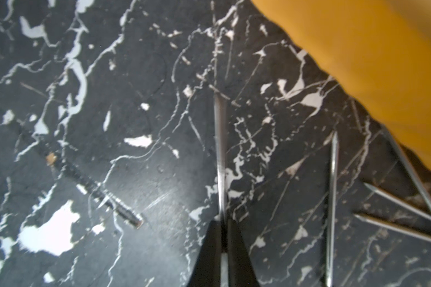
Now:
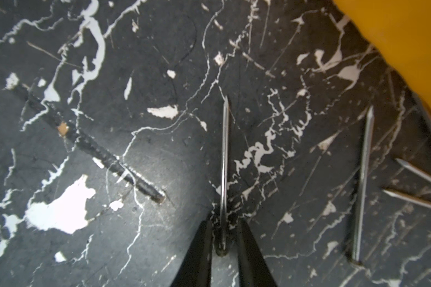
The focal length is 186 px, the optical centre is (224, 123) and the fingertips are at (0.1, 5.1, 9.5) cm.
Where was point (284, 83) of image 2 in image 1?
[249, 111]
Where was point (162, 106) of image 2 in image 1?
[138, 136]
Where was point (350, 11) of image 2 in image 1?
[302, 47]
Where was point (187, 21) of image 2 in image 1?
[157, 59]
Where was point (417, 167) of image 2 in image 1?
[386, 192]
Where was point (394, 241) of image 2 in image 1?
[370, 267]
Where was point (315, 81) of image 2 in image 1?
[279, 109]
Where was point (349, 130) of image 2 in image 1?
[315, 155]
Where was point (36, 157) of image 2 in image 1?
[28, 185]
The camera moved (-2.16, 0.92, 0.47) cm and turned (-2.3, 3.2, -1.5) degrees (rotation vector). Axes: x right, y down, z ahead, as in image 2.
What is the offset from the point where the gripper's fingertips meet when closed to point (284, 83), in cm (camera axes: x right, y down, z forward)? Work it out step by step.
Match in image 1: (249, 111)
Lens distortion: small
Corrected for the turn = (249, 111) rotated by (2.3, -3.2, 1.5) degrees = (239, 104)
Disparity in x = 239 − 284 = -45 px
Pixels from centre = 239 − 224 = 15 px
Depth = (focal length × move right − pixels from centre × move ahead) ÷ disparity = (186 × (-2.16) − 15 × 0.47) ÷ (-45) = (-401.76 − 7.05) ÷ (-45) = -408.81 ÷ (-45) = 9.1 cm
Right of the camera = (x − centre x) × depth ÷ focal length = (284 − 224) × 9.1 ÷ 186 = 2.9 cm
Down from the camera = (y − centre y) × depth ÷ focal length = (83 − 123) × 9.1 ÷ 186 = -2.0 cm
Offset = (right, down, depth) − fingertips = (2.9, -2.0, 9.1) − (0.1, 5.1, 9.5) = (2.8, -7.1, -0.4) cm
Between the fingers? no
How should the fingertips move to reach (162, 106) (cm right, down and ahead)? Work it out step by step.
Match in image 1: (138, 136)
Lens distortion: small
Corrected for the turn = (138, 136) rotated by (2.3, -3.2, 1.5) degrees = (125, 126)
Disparity in x = 125 − 162 = -37 px
Pixels from centre = 125 − 224 = -99 px
Depth = (focal length × move right − pixels from centre × move ahead) ÷ disparity = (186 × (-2.16) − (-99) × 0.47) ÷ (-37) = (-401.76 − (-46.53)) ÷ (-37) = -355.23 ÷ (-37) = 9.6 cm
Right of the camera = (x − centre x) × depth ÷ focal length = (162 − 224) × 9.6 ÷ 186 = -3.2 cm
Down from the camera = (y − centre y) × depth ÷ focal length = (106 − 123) × 9.6 ÷ 186 = -0.9 cm
Offset = (right, down, depth) − fingertips = (-3.2, -0.9, 9.6) − (0.1, 5.1, 9.5) = (-3.3, -6.0, 0.1) cm
Between the fingers? no
